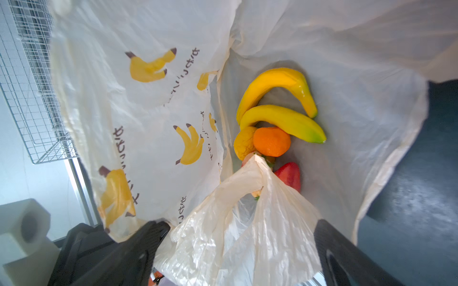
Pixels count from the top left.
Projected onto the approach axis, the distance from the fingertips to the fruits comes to 17.6 centimetres.
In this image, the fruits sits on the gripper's right.
